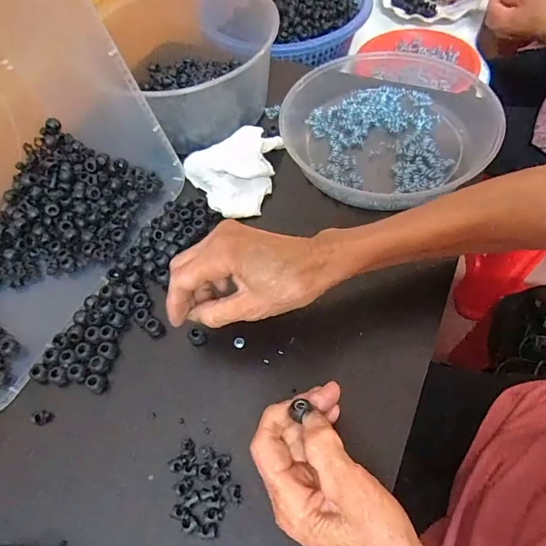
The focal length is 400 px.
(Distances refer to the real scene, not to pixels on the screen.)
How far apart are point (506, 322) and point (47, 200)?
0.757 metres

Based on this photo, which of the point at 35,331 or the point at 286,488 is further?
the point at 35,331

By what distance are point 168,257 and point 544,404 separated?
1.369ft

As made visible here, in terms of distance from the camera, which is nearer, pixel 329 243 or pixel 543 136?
pixel 329 243

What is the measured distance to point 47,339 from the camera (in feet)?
1.190

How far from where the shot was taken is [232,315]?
0.288m

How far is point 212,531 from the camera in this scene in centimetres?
27.2

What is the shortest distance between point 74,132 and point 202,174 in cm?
15.7

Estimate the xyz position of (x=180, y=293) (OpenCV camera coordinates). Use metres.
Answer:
(-0.068, 0.015, 0.292)

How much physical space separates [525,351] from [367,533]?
62.4cm

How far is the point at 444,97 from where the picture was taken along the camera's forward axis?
0.476 meters

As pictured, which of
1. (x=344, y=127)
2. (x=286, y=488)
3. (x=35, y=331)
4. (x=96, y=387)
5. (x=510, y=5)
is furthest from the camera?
(x=510, y=5)

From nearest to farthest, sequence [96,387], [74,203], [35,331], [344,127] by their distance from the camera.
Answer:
[96,387] < [35,331] < [74,203] < [344,127]

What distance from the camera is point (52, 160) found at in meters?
0.435

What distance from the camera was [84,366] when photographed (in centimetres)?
34.1

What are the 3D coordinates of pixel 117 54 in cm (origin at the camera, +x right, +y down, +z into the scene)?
(-13.3, -18.7, 34.0)

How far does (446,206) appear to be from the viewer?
0.993ft

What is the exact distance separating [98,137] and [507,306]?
73.8 cm

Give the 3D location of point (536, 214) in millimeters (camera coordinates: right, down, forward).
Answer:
(186, -41, 281)

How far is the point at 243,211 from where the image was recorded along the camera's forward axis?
0.417 meters

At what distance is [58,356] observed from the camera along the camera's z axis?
34.5 centimetres

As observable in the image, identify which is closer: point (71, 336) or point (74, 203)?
point (71, 336)

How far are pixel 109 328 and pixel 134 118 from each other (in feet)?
0.711
